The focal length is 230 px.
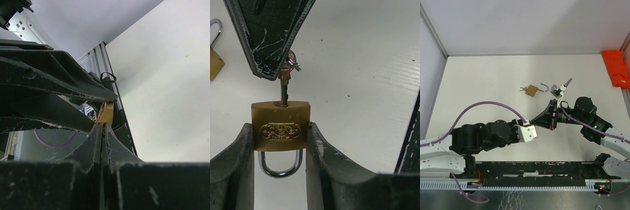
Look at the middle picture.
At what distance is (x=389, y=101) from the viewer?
35.9cm

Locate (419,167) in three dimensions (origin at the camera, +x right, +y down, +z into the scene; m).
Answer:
(0.145, 0.088, 0.339)

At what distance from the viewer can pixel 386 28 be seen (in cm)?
36.7

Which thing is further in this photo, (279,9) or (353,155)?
(353,155)

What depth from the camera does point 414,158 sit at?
34.2cm

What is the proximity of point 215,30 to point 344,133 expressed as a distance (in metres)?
0.365

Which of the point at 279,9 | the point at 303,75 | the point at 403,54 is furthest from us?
the point at 303,75

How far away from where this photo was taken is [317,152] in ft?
0.315

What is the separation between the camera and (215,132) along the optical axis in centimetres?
46.4

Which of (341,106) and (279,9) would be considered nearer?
(279,9)

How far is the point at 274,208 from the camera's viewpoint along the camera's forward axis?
1.334ft

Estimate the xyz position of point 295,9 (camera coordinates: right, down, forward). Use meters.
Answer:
(-0.010, -0.048, 0.112)

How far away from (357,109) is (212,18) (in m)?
0.387

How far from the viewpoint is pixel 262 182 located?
9.2 cm

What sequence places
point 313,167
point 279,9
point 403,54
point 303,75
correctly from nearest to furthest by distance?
point 313,167 < point 279,9 < point 403,54 < point 303,75

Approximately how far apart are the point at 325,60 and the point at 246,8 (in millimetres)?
299

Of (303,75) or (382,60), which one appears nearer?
(382,60)

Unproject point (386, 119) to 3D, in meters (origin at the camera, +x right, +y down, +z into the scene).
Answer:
(0.107, 0.022, 0.358)

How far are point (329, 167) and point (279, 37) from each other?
71mm

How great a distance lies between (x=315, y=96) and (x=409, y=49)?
162 mm

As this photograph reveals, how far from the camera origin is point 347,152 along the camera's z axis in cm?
37.3

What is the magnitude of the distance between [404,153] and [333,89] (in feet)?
0.467

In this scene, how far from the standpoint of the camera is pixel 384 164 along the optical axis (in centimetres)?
35.5
